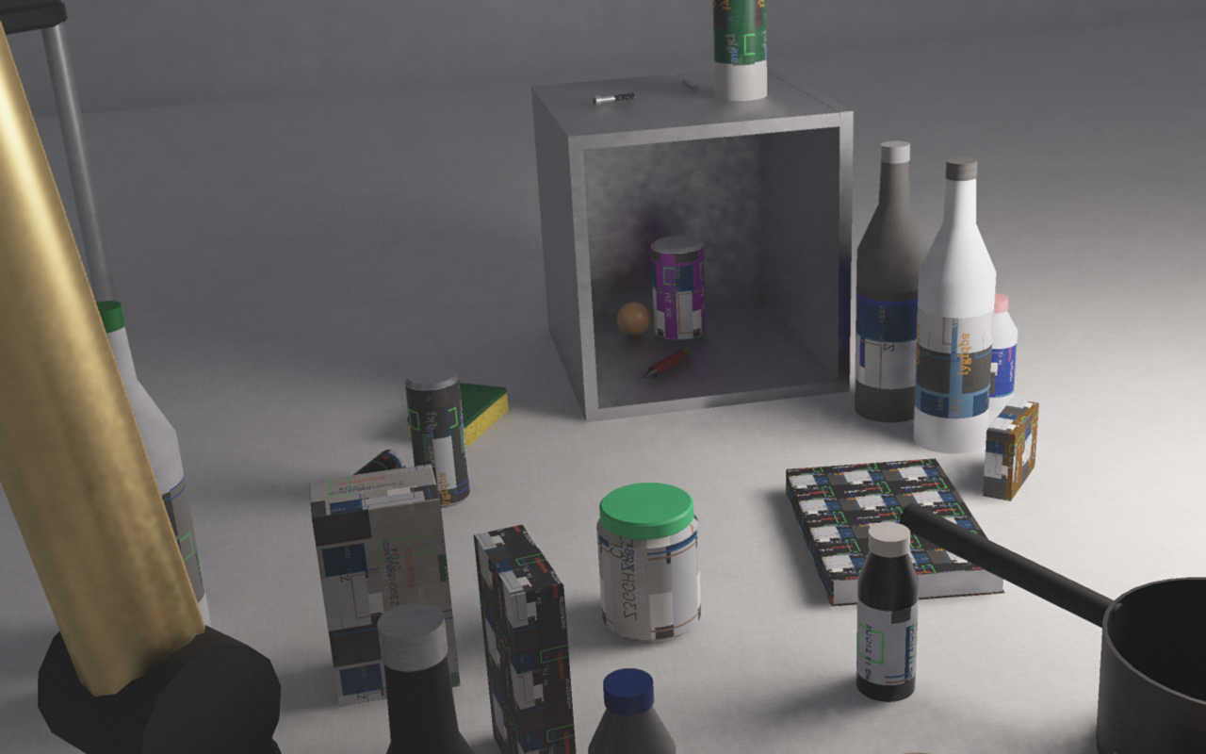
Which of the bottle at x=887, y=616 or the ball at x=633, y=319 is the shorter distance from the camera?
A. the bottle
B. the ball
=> A. the bottle
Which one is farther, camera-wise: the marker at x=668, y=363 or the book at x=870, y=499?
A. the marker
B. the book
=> A. the marker
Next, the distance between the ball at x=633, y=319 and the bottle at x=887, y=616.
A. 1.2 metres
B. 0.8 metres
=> B. 0.8 metres
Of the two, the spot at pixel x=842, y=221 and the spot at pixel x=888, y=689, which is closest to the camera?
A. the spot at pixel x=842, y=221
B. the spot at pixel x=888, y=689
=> B. the spot at pixel x=888, y=689
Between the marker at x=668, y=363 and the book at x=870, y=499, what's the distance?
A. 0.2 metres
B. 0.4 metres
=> B. 0.4 metres
